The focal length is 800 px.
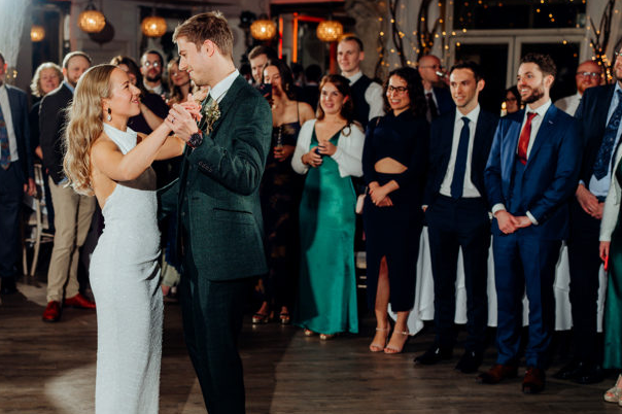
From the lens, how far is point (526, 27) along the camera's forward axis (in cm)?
1029

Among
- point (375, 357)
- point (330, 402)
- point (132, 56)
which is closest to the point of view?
point (330, 402)

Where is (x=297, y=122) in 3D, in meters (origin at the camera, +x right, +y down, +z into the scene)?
(-0.09, -0.53, 5.03)

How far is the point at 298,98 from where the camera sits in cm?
531

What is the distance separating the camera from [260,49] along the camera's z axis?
524 cm

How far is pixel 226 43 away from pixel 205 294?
32.2 inches

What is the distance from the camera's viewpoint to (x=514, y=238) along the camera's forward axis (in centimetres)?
405

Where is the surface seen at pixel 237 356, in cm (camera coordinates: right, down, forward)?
(-25, 50, 266)

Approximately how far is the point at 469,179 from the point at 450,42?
6.76 metres

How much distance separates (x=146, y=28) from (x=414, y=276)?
713 centimetres

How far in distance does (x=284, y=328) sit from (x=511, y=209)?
5.57ft

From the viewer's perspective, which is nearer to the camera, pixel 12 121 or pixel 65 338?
pixel 65 338

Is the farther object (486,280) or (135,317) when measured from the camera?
(486,280)

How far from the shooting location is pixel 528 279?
4.03m

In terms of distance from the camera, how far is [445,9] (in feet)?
34.2

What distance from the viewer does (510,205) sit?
406 cm

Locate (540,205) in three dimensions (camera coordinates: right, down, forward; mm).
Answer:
(1080, -6, 3934)

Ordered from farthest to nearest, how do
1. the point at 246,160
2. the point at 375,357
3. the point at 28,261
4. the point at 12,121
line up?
the point at 28,261 > the point at 12,121 > the point at 375,357 > the point at 246,160

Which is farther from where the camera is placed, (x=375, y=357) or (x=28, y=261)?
(x=28, y=261)

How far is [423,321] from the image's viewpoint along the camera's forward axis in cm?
518

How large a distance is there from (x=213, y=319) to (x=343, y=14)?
37.5 feet

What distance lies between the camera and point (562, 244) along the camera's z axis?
4.35m

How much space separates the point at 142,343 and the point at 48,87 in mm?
3576
